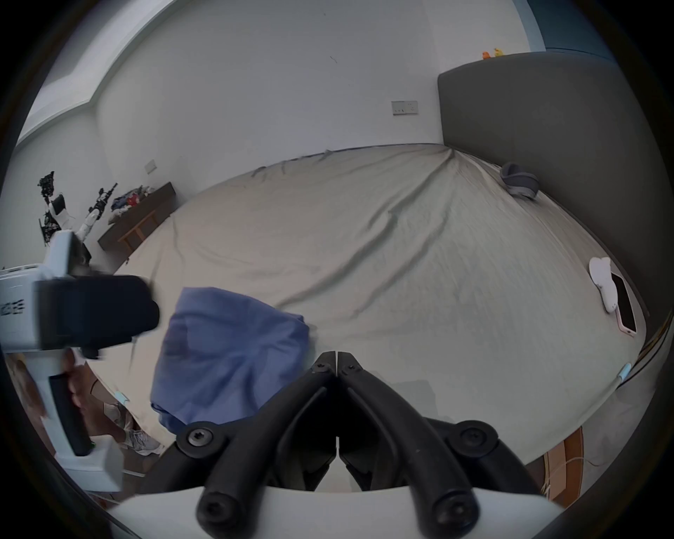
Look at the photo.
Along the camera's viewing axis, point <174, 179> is 128 centimetres out.
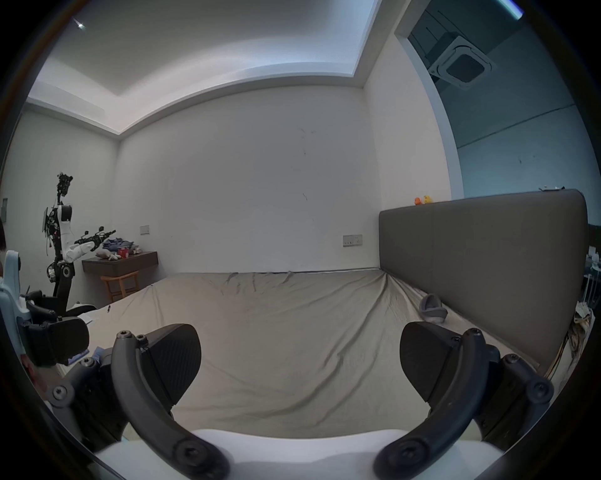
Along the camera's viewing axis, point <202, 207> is 148 centimetres out.
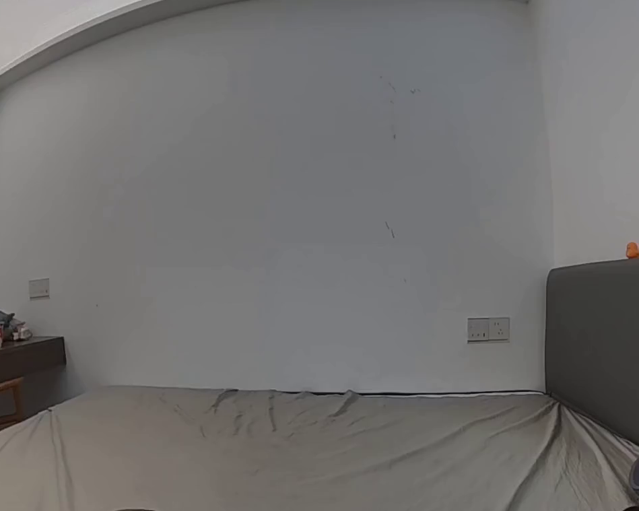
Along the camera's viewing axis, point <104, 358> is 163 centimetres out.
